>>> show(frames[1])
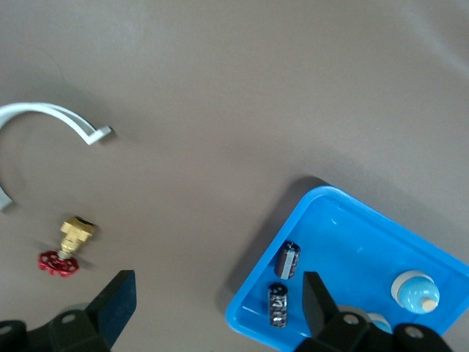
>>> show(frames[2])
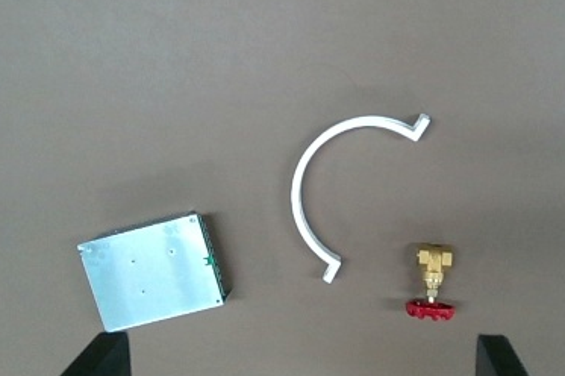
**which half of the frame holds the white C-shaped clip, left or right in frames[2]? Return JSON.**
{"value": "right"}

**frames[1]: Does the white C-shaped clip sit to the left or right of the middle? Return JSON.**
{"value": "left"}

